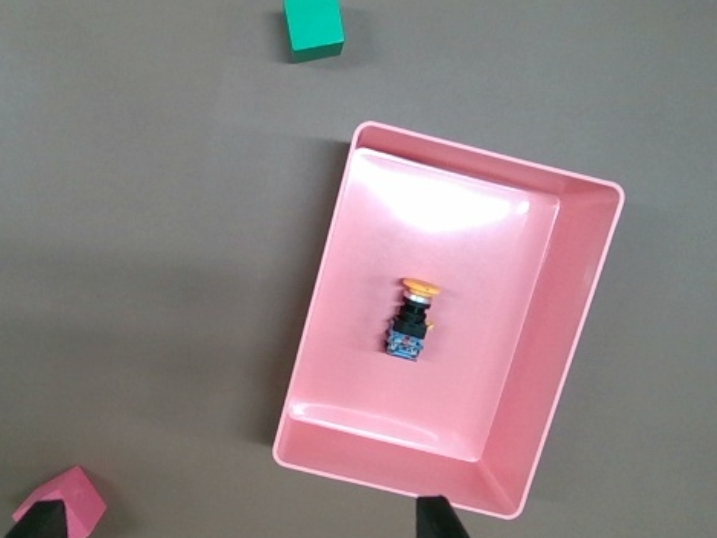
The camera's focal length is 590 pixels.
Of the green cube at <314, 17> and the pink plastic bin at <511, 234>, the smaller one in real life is the green cube.
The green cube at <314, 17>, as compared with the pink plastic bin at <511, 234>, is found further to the left in the image.
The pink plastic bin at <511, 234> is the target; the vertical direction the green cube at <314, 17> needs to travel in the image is down.
